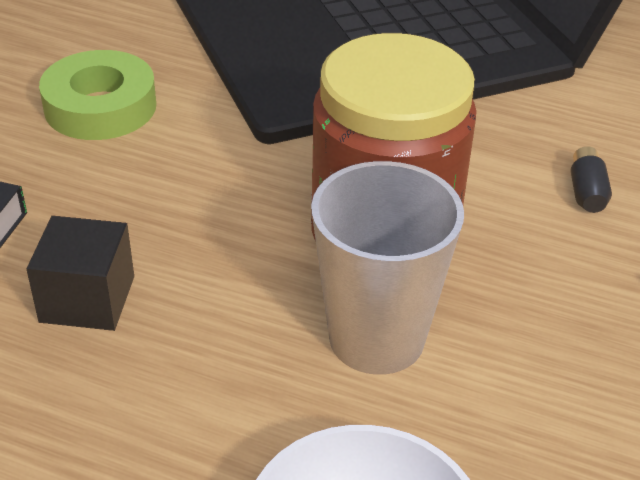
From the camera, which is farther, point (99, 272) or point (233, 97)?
point (233, 97)

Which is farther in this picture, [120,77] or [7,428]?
[120,77]

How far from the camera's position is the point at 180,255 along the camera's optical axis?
555 millimetres

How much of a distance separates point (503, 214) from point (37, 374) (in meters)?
0.259

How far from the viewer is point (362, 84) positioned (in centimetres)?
49.3

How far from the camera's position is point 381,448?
44.1cm

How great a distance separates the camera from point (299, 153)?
0.621 m

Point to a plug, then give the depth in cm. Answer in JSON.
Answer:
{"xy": [590, 180], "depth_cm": 57.8}

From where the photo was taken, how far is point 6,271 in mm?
544

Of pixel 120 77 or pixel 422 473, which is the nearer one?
pixel 422 473

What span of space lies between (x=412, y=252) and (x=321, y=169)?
0.061m

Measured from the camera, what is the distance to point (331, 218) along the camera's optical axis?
482 millimetres

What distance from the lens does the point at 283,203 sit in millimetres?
587

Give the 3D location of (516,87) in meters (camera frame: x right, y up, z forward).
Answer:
(0.123, 0.095, 0.669)

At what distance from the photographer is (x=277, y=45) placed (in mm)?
684

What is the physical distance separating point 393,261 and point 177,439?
4.95 inches

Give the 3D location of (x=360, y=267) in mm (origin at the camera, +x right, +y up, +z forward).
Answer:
(17, -11, 442)

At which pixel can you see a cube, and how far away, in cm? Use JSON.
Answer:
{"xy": [81, 272], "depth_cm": 49.0}

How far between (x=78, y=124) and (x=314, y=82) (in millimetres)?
144
